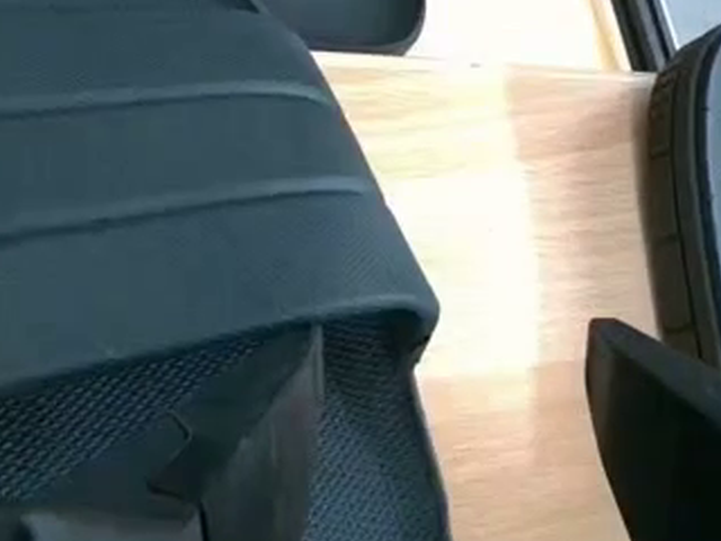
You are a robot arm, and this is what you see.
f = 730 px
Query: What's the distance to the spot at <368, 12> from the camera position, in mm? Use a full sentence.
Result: In camera coordinates, the spot at <368, 12> has a depth of 357 millimeters.
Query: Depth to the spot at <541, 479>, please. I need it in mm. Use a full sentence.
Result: The distance from the camera to the spot at <541, 479> is 178 millimeters.
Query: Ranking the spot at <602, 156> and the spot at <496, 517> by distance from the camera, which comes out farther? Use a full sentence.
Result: Looking at the spot at <602, 156> and the spot at <496, 517>, the one further back is the spot at <602, 156>.
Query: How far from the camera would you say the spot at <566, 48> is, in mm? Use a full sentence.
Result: In this image, the depth of the spot at <566, 48> is roughly 409 millimeters.
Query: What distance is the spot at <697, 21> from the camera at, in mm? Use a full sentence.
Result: Seen from the camera, the spot at <697, 21> lies at a depth of 1741 millimeters.
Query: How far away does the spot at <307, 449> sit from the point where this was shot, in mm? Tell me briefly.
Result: The spot at <307, 449> sits 95 millimeters from the camera.
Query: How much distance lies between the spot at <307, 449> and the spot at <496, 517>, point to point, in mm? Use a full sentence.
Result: The vector from the spot at <307, 449> to the spot at <496, 517> has a length of 92 millimeters.
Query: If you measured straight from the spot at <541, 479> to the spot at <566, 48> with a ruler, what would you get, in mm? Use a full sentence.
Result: The distance of the spot at <541, 479> from the spot at <566, 48> is about 302 millimeters.
